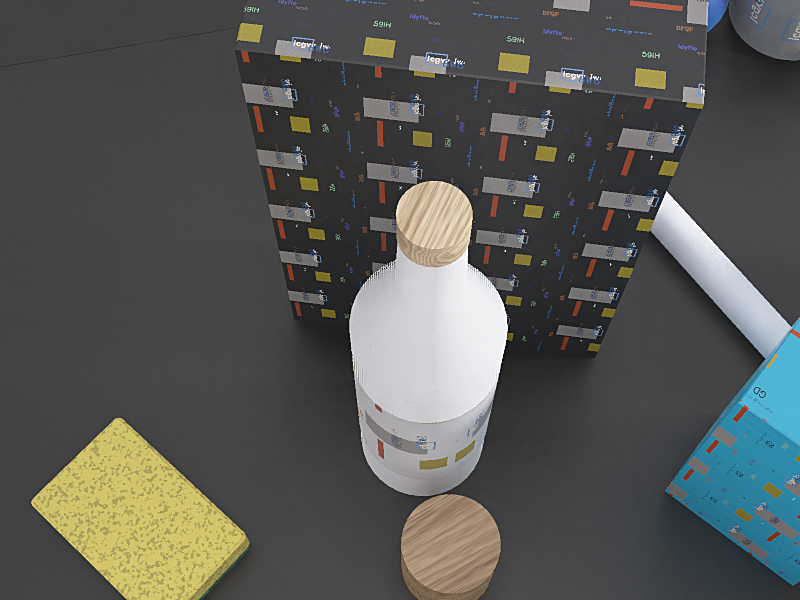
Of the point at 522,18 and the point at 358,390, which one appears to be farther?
the point at 358,390

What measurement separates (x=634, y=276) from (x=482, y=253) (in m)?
0.18

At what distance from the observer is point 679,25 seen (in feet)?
1.64

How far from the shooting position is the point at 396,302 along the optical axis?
0.52 meters

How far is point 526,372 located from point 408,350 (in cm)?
23.7

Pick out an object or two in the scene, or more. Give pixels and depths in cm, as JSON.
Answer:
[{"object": "box", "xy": [482, 120], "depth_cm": 52.0}, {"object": "cylinder", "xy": [449, 549], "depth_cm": 65.4}]

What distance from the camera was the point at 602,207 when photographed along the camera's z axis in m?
0.58

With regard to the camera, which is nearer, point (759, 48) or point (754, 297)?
point (754, 297)

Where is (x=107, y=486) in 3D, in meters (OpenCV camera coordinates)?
(-0.173, 0.110, 0.699)

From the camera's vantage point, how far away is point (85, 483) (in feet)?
2.30

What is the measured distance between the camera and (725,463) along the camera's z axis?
2.074 feet

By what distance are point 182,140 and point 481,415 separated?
0.33 metres

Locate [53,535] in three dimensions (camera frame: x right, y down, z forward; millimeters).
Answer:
(-209, 142, 716)

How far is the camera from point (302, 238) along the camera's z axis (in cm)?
65.6

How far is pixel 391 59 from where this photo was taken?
0.49m

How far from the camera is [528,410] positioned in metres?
0.75

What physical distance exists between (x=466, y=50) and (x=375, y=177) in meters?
0.10
